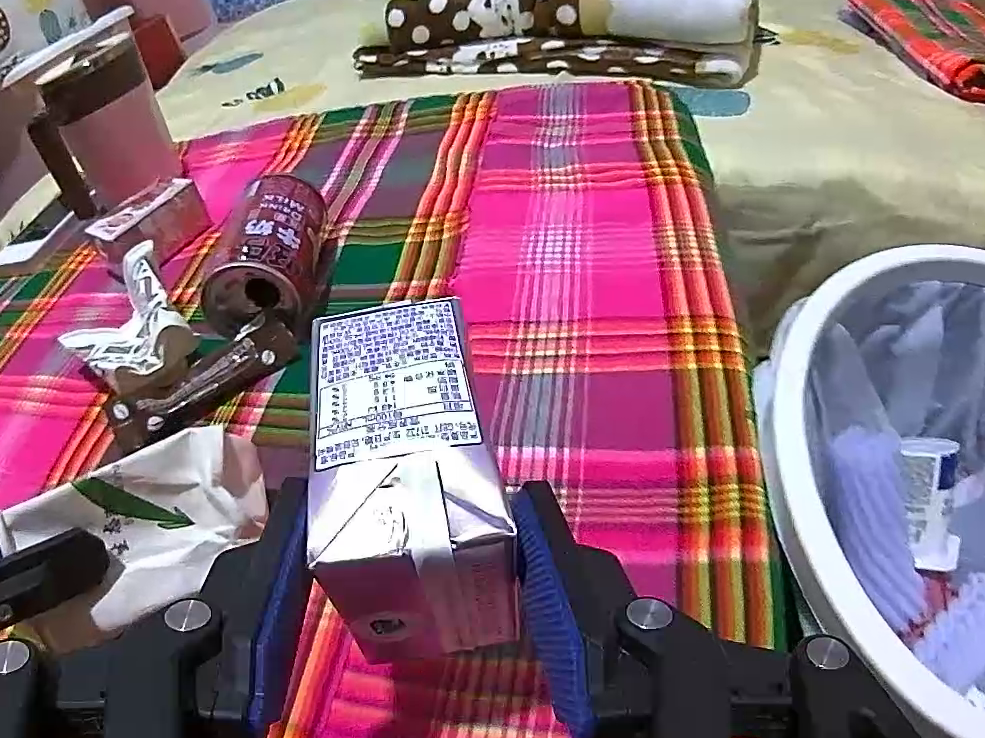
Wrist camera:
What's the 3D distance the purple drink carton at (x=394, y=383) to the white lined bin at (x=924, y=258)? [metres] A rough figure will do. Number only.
0.27
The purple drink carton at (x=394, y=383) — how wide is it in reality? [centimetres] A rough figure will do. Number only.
3
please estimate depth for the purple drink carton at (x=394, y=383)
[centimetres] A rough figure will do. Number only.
12
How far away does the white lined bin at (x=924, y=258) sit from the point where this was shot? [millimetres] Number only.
211
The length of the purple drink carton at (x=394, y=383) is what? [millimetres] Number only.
79
